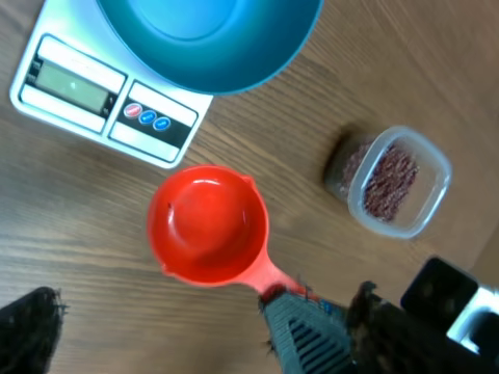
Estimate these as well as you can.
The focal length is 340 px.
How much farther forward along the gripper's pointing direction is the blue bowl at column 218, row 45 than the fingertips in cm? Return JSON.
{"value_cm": 23.2}
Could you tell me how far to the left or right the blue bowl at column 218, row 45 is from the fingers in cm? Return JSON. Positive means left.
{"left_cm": -0.8}
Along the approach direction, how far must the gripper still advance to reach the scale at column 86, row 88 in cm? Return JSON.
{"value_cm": 20.6}
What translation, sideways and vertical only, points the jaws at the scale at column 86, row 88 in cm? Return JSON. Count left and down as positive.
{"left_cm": 9.8, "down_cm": -2.5}
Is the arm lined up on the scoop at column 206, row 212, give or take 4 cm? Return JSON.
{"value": true}
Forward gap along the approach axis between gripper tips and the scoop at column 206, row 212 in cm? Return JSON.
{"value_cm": 8.8}
